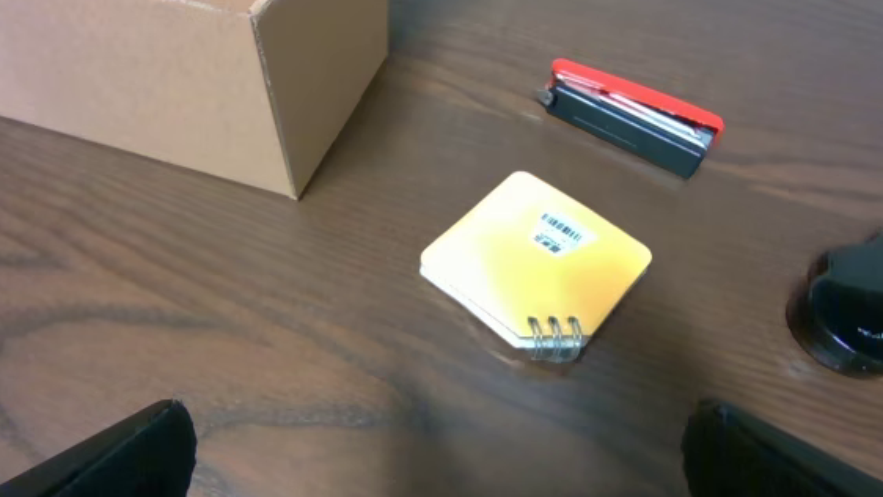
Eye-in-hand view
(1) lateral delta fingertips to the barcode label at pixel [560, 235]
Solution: Something like 59 millimetres right.
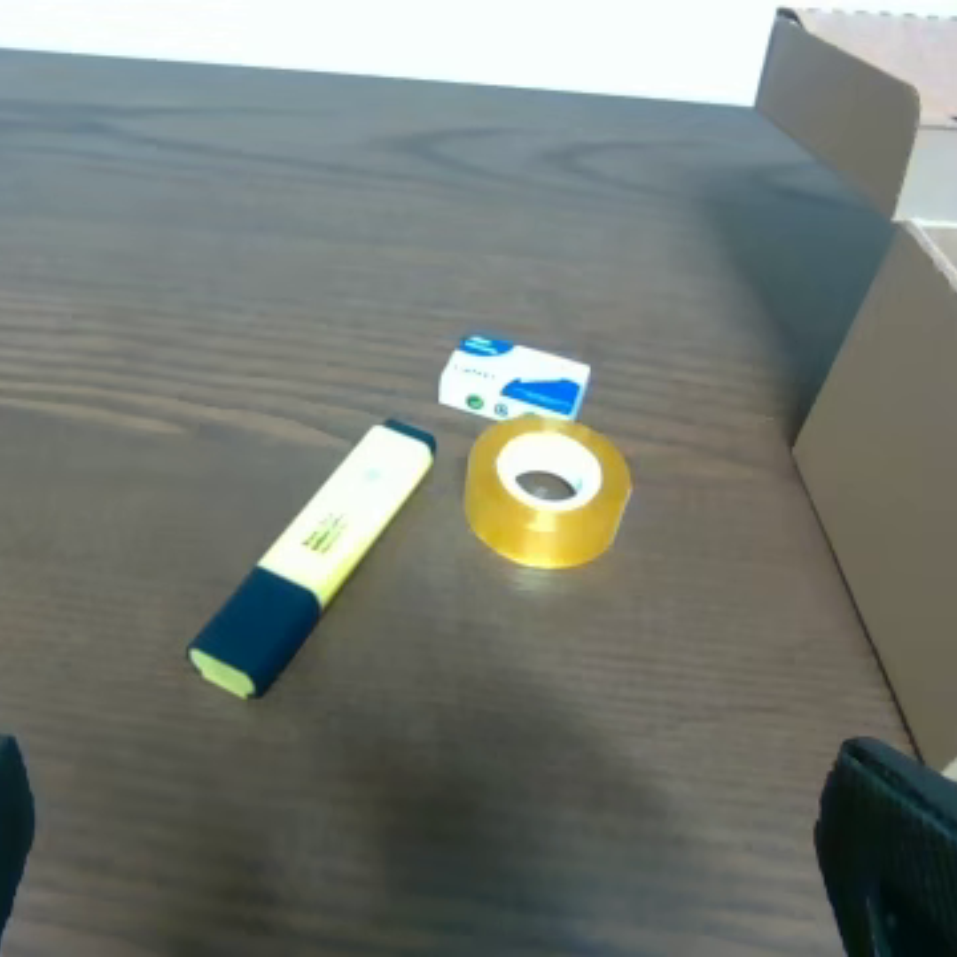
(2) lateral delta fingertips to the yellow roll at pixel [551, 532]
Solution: Something like 44 millimetres right.
